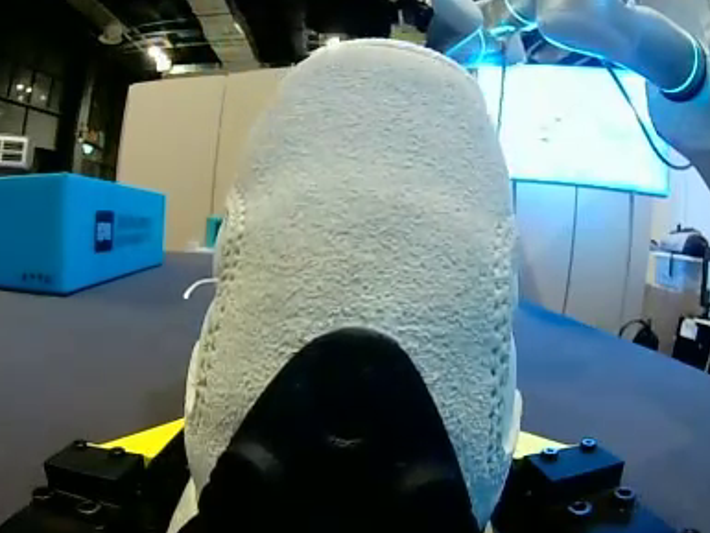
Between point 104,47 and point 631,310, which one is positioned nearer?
point 631,310

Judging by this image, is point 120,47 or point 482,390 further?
point 120,47

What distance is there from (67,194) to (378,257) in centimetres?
44.1

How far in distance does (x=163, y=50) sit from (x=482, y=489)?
678.7cm

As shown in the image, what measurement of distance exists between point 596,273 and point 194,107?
295.8 centimetres

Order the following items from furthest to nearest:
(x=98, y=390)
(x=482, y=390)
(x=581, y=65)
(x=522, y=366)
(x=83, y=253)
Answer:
(x=581, y=65)
(x=83, y=253)
(x=522, y=366)
(x=98, y=390)
(x=482, y=390)

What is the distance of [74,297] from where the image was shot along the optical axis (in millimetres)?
352

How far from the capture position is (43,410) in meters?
0.132

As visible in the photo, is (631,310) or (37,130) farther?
(37,130)

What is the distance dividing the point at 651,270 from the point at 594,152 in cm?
147.2

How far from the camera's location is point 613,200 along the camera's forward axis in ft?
7.115

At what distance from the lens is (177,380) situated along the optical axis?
0.201 meters

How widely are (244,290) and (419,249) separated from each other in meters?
0.031

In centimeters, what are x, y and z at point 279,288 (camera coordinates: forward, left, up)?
(6.4, 1.3, -0.4)

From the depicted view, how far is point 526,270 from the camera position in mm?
2395

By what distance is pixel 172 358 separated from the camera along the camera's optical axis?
0.234 m

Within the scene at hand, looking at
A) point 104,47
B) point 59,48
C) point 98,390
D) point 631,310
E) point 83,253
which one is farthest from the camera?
point 104,47

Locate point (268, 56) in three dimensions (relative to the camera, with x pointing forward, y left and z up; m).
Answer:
(4.897, 1.201, 3.014)

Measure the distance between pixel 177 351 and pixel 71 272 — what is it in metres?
0.246

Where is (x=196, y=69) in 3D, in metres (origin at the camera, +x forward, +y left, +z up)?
(5.285, 2.485, 3.177)

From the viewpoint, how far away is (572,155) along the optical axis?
1.682 m

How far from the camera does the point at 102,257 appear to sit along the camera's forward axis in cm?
45.2

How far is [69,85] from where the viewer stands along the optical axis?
14.326 feet
